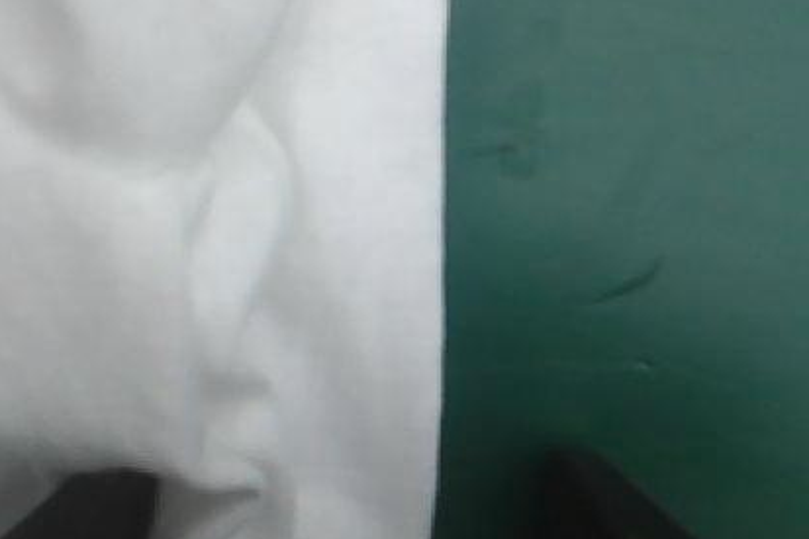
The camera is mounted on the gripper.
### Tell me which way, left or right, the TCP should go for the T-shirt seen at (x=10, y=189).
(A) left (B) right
A

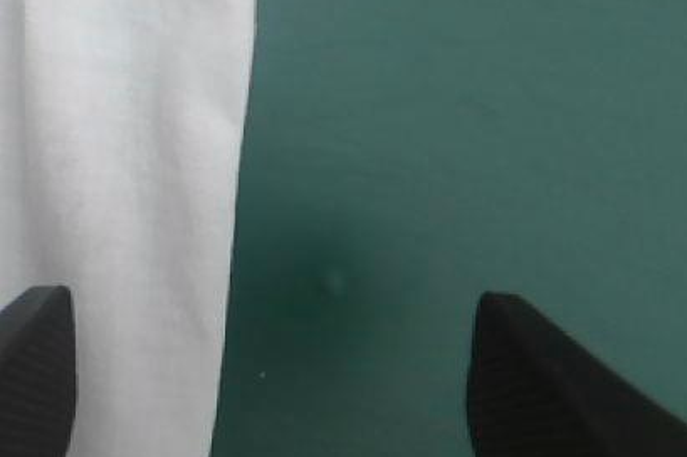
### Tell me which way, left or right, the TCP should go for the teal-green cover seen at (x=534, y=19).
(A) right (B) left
A

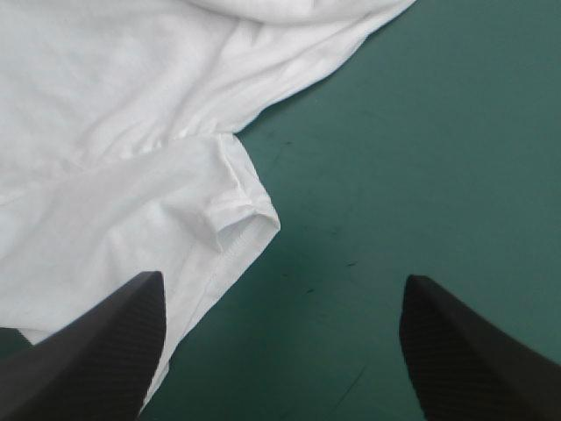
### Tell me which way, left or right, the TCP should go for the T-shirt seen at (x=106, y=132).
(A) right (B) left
B

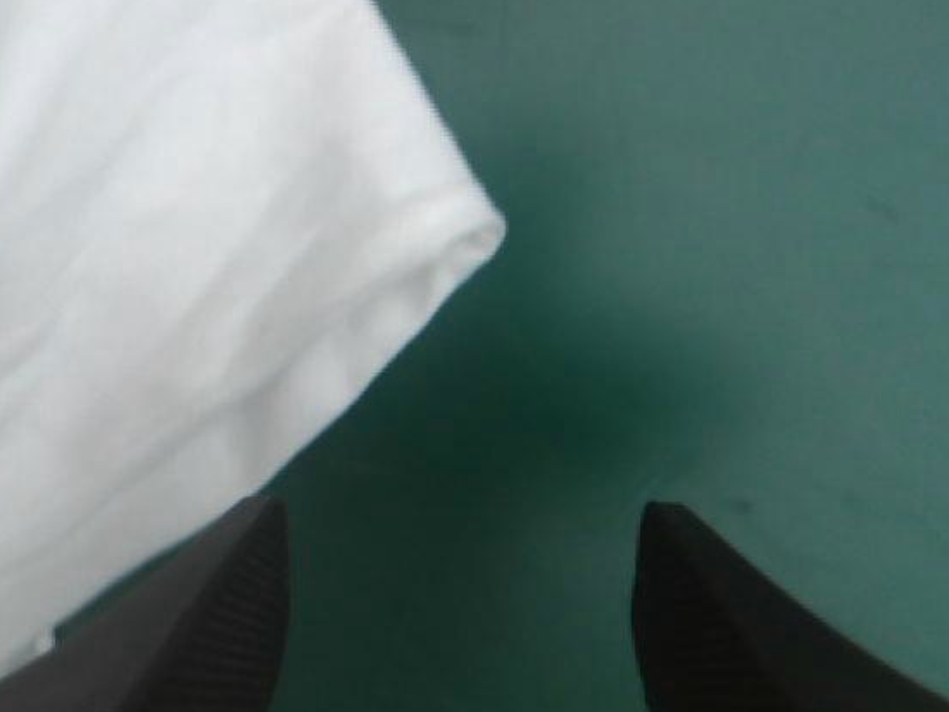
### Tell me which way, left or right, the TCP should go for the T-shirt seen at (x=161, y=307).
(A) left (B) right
A

